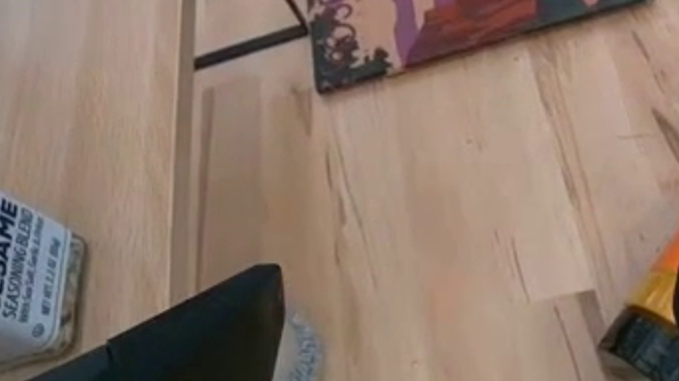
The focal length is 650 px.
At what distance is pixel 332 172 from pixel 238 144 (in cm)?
7.2

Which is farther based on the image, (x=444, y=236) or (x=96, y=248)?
(x=444, y=236)

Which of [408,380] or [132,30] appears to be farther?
[408,380]

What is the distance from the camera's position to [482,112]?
0.374 metres

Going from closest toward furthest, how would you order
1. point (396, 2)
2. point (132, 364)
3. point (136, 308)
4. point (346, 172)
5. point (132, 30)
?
point (132, 364) → point (136, 308) → point (132, 30) → point (346, 172) → point (396, 2)

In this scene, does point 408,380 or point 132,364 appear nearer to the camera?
point 132,364

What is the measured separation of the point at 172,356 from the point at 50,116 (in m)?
0.224

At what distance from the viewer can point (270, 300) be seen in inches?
3.96

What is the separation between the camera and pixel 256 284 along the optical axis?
97 millimetres

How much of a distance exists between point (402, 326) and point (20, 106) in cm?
19.9

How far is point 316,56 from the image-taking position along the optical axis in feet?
1.402

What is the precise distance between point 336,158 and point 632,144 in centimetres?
17.1

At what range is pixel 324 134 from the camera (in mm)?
407

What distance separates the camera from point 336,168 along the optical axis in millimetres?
393

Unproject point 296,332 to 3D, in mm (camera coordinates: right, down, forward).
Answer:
(-20, 68, 319)

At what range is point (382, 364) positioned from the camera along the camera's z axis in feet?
1.083

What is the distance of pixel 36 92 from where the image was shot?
28.3 centimetres

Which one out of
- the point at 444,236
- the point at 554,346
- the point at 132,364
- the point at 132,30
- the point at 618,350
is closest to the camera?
the point at 132,364

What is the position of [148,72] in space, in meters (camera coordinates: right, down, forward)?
(-0.074, -0.046, 0.266)

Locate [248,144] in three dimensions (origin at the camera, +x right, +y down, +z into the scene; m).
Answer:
(-0.056, -0.029, 0.425)

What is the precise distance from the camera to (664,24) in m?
0.357

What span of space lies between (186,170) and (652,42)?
0.272 metres

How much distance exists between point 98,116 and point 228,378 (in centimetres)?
20.0
